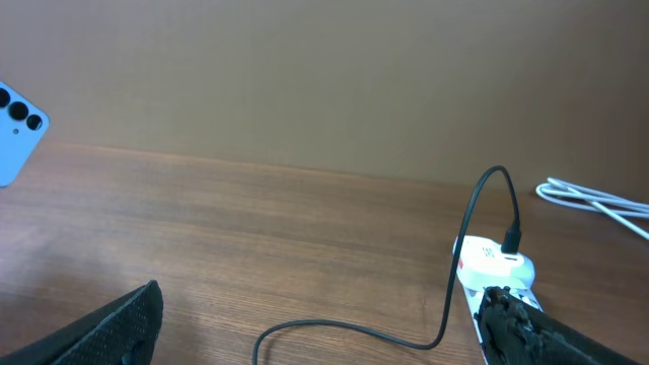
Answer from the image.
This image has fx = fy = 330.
Prompt: If the phone @ (x=15, y=130) were pushed directly toward the centre of the photo, which way would it move in the image, right or left?
Response: right

Prompt: To list the socket @ (x=494, y=266) after the phone @ (x=15, y=130) when naming things across the image from one edge to the other, which edge, left or right, do you begin at?
Response: left

Prompt: Which half of the picture (left or right) would you mask so that the socket @ (x=494, y=266) stays visible?
Response: left

